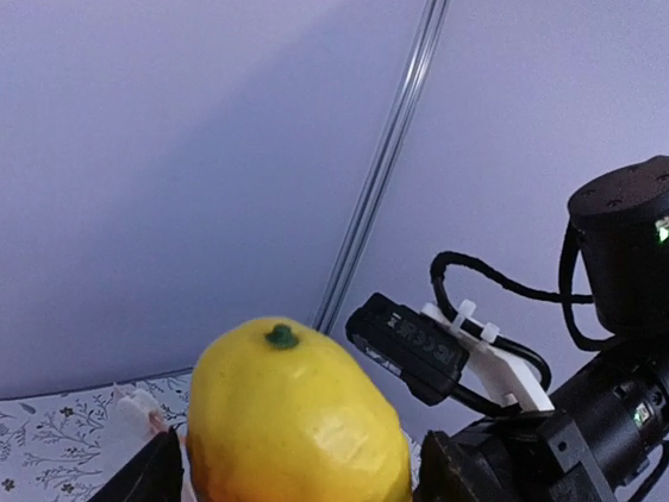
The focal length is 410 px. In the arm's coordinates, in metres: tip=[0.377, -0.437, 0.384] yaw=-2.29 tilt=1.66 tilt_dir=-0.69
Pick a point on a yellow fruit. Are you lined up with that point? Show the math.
Yellow fruit: pixel (299, 449)
Where the gripper would land if lowered vertically: (301, 453)
Gap right in the image ≈ -0.007 m
Gap up in the image ≈ -0.017 m
Image right, in the arm's axes = (cos(yaw), sin(yaw)) = (cos(-2.29), sin(-2.29)) = (-0.659, -0.752)
Image up, in the arm's axes = (-sin(yaw), cos(yaw)) = (0.752, -0.659)
Move = gap right · image right + gap up · image up = -0.007 · (-0.659, -0.752) + (-0.017) · (0.752, -0.659) = (-0.008, 0.016) m
Target = tip + move = (0.377, -0.437) + (-0.008, 0.016) = (0.369, -0.421) m
Distance to move = √((-0.008)² + 0.016²) = 0.018 m
Lined up (within 0.02 m)? 0.018 < 0.02, so yes
